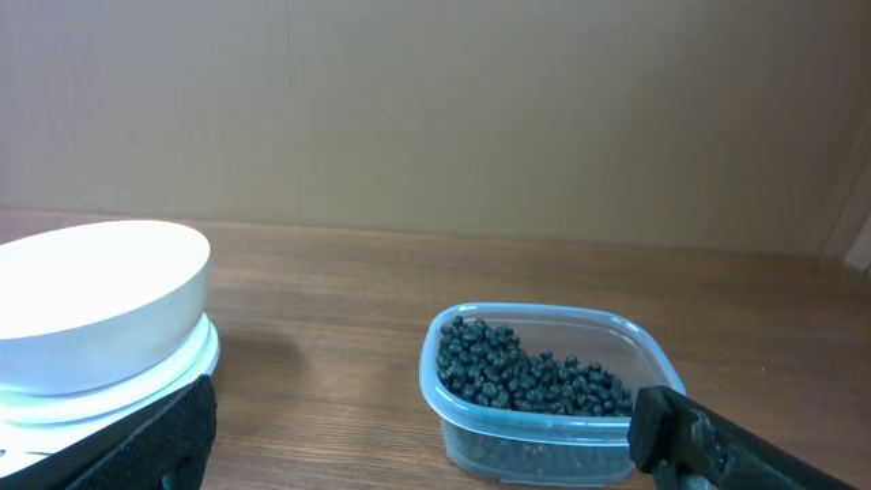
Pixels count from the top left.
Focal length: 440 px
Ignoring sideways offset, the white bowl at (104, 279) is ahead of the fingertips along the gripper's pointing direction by 10.0 in.
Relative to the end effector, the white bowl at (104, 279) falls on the left.
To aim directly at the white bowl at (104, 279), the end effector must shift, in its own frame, down.
